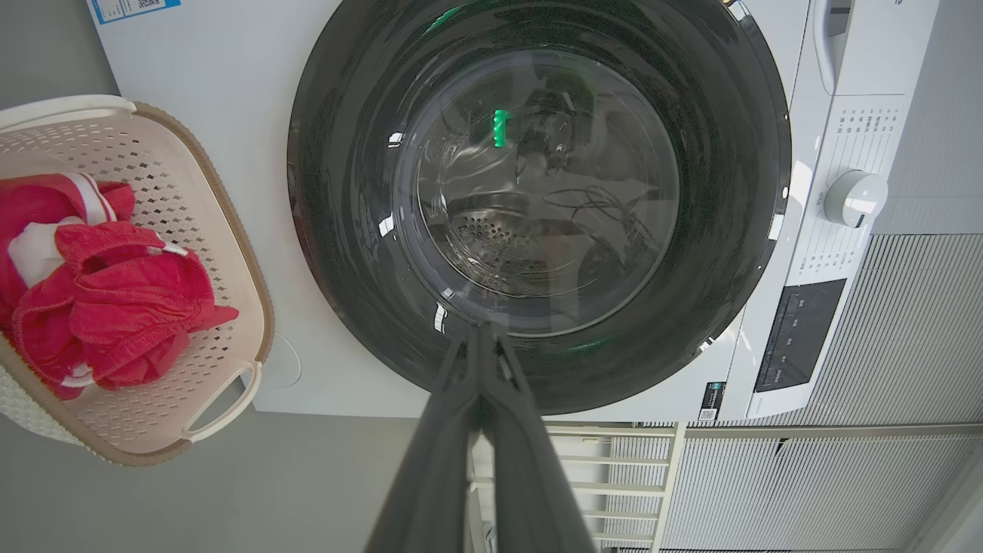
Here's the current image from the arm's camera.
The camera sees the black panel at a depth of 39.7 cm.
Measured across, the white round knob comes to 4.3 cm.
The range from the camera to the white round knob is 32.7 cm.
From the black panel to the perforated steel drum it is 33.9 cm.
